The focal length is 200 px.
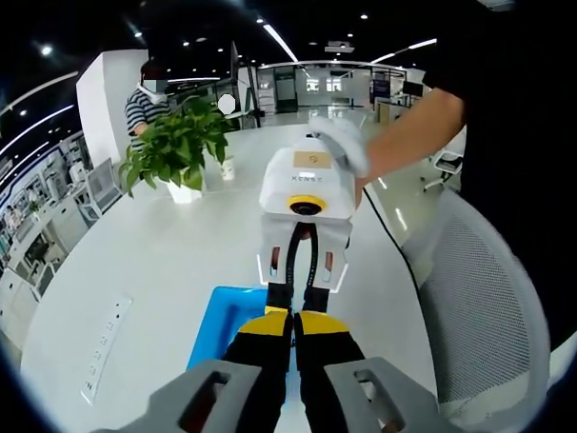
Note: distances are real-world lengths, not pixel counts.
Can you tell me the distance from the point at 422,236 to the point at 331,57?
242.10 inches

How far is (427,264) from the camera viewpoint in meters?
0.313

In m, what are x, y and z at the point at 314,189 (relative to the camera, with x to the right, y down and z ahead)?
(0.017, -0.017, 0.127)

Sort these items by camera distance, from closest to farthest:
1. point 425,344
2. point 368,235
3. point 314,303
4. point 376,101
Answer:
point 314,303
point 425,344
point 368,235
point 376,101

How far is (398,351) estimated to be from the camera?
211mm

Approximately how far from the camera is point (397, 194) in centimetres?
198.0

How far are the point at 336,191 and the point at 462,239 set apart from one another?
290mm

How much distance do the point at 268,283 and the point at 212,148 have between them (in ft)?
1.599

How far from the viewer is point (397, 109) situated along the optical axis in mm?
3954

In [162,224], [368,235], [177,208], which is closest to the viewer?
[368,235]

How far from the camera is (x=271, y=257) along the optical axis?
0.180m

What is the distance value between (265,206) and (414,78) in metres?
6.699

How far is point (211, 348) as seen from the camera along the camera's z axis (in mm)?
234

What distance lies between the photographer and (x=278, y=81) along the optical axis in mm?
5017

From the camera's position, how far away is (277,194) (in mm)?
136

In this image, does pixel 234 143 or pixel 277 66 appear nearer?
pixel 234 143

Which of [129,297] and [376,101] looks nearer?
[129,297]

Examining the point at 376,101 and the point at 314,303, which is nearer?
the point at 314,303

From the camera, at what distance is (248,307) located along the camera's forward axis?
302mm

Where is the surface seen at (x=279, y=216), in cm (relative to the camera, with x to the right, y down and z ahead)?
(-0.8, 0.0, 18.4)

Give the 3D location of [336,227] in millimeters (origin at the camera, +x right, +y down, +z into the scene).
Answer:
(44, 10, 179)

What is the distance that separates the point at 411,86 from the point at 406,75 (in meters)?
0.994

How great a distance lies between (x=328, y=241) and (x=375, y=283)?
20.9cm
